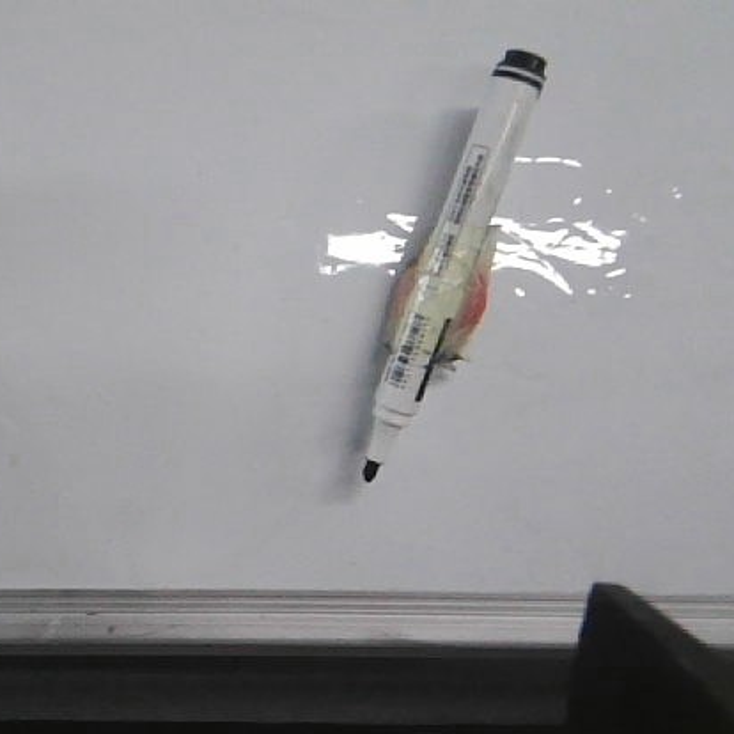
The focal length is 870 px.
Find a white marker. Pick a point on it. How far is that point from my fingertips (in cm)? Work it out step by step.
Where the fingertips would meet: at (283, 638), depth: about 11.6 cm
White marker: at (445, 296), depth: about 26.6 cm
Forward = object depth - fingertip depth = 26.6 - 11.6 = 15.0 cm
Right of the fingertips: about 4.9 cm
Down from the fingertips: about -6.1 cm
Straight-line distance = sqrt(forward^2 + right^2 + down^2) = sqrt(15.0^2 + 4.9^2 + (-6.1)^2) = 16.9 cm
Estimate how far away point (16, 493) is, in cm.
29.8
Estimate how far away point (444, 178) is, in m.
0.285
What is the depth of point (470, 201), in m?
0.261
